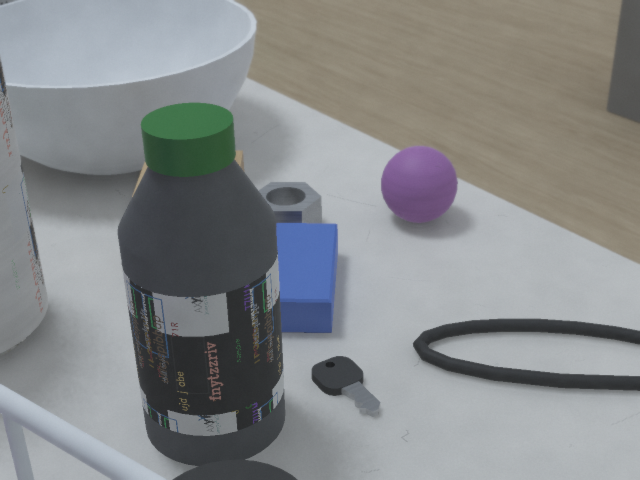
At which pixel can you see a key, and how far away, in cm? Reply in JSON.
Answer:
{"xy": [345, 382], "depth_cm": 38.8}

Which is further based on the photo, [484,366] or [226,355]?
[484,366]

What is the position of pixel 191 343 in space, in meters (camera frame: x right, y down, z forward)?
(-0.043, 0.035, 0.325)

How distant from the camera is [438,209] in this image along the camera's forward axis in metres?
0.489

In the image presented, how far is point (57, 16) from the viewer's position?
629 millimetres

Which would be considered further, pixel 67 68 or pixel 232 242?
pixel 67 68

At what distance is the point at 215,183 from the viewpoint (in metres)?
0.311

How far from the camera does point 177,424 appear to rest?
1.134ft

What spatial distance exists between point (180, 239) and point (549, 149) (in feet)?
5.975

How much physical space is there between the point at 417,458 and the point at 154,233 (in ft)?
0.424

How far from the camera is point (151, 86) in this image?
1.613 feet

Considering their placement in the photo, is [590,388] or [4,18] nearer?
[590,388]

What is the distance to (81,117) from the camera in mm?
493

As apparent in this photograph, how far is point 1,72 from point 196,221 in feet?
0.410

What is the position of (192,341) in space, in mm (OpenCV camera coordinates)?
(-43, 34, 324)

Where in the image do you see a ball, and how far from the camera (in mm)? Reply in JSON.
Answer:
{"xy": [419, 184], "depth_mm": 481}

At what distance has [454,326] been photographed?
41.6 cm

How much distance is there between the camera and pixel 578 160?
1.992 meters

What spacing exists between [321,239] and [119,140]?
0.130 meters
